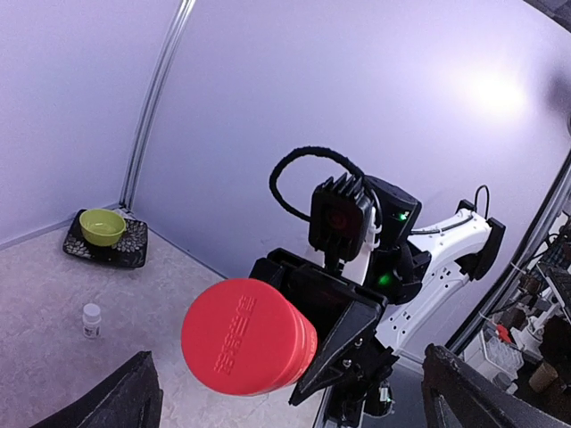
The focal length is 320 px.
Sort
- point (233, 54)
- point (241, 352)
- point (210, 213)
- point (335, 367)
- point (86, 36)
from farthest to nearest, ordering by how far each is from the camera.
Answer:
point (210, 213) → point (233, 54) → point (86, 36) → point (335, 367) → point (241, 352)

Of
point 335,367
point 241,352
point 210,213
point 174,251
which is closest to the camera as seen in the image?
point 241,352

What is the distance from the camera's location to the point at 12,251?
1.596ft

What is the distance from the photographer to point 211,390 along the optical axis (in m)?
0.46

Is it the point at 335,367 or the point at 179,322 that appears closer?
the point at 335,367

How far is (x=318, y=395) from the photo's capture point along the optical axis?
1.776 feet

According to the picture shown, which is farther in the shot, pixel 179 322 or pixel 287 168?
pixel 287 168

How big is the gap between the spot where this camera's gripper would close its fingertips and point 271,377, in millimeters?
23

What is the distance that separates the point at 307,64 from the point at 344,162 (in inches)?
20.90

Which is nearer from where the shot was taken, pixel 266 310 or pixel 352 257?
pixel 266 310

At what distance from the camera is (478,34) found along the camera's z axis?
516mm

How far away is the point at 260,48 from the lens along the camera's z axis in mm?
671

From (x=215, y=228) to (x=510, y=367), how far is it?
3.008 ft

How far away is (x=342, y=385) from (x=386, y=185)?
44.8 centimetres

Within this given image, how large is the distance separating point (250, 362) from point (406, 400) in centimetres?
65.6

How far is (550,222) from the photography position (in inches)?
21.34

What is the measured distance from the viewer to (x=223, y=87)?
2.370 ft

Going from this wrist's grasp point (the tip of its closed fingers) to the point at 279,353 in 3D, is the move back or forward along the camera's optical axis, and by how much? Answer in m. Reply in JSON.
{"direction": "forward", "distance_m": 0.021}

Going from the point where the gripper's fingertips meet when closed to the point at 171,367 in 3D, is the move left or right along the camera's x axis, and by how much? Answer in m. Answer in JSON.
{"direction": "left", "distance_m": 0.197}

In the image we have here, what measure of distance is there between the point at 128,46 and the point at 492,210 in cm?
92.3

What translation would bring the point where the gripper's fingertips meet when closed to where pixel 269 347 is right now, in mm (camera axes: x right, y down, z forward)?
(-8, 2, 23)

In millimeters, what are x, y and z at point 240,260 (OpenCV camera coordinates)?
(-123, 123, 827)

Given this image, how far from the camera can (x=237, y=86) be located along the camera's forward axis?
2.333 ft

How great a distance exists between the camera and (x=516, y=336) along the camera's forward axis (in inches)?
39.62

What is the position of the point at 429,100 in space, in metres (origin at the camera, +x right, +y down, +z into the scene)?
(0.302, -0.242, 0.591)

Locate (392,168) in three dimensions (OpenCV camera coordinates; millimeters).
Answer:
(228, -101, 653)

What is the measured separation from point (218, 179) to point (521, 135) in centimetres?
73.6
